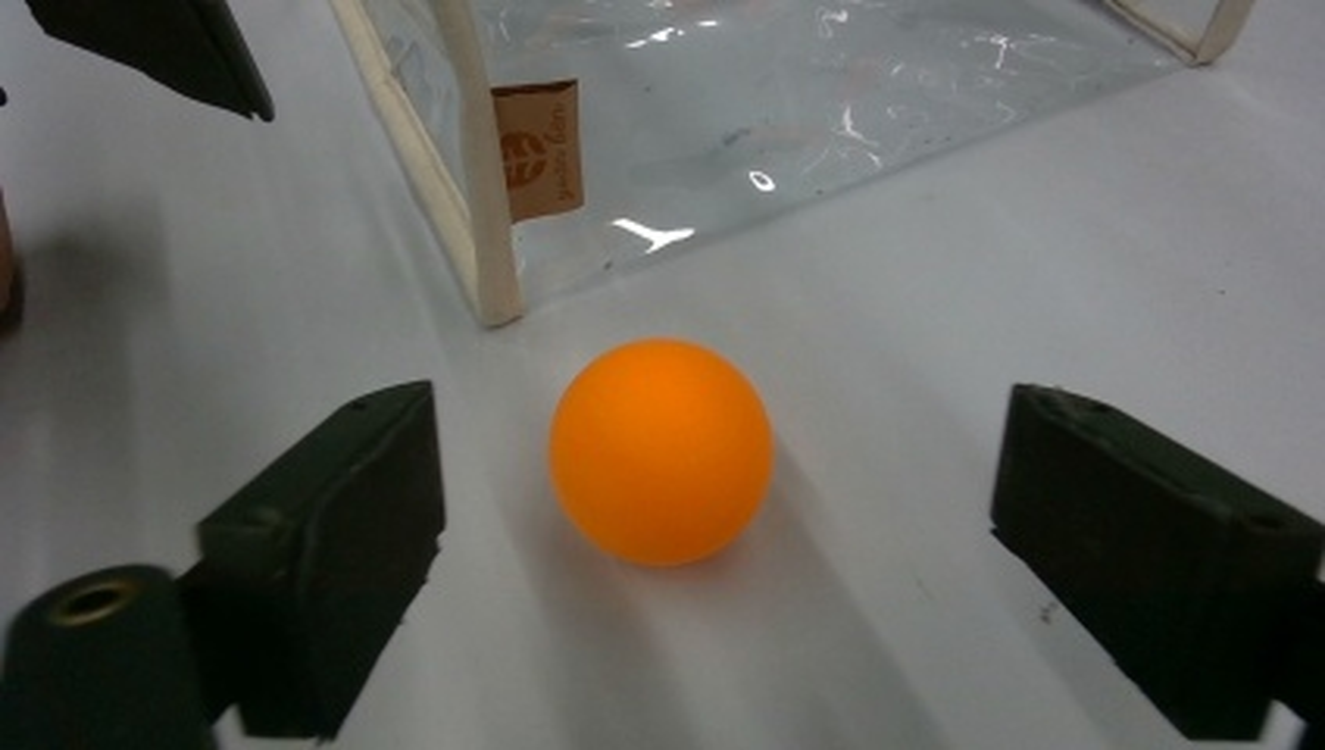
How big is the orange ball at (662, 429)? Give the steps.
Physical span ≈ 3.9 cm
Edges: (662, 339), (662, 567)
Span in the image = 567 - 339 = 228 px
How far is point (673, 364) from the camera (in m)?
0.114
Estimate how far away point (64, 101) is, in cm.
22.7
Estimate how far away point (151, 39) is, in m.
0.101
